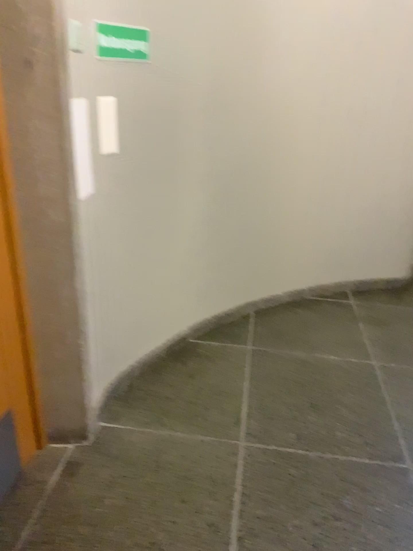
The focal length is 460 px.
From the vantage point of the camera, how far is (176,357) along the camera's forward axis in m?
2.43

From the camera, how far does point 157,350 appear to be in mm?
2439

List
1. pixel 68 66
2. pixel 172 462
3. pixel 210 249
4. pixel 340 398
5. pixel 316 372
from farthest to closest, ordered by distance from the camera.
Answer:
pixel 210 249
pixel 316 372
pixel 340 398
pixel 172 462
pixel 68 66

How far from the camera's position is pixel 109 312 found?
6.64 feet

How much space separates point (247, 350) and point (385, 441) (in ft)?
2.73

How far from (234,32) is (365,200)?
148cm

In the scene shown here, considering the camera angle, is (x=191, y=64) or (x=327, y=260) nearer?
(x=191, y=64)

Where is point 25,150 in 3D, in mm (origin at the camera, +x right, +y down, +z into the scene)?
(-546, -361, 1384)

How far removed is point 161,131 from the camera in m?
2.02

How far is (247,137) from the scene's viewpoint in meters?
2.47

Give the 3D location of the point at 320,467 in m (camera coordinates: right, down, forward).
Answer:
(0.45, 0.78, 1.79)

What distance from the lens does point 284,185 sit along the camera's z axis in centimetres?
276

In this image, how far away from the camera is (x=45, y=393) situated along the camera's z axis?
1753 millimetres

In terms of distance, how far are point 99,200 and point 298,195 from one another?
4.86 feet

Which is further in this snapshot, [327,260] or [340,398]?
[327,260]

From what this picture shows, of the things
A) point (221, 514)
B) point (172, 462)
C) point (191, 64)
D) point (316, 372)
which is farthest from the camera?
point (316, 372)

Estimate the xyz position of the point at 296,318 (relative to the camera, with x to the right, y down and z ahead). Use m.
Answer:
(0.58, 0.31, 2.88)

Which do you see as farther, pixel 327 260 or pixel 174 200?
pixel 327 260

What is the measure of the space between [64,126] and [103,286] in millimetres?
746

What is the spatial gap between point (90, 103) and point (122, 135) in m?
0.23

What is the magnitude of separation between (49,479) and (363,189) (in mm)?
2509

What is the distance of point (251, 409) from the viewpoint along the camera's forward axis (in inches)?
82.0

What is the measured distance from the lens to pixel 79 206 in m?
1.68
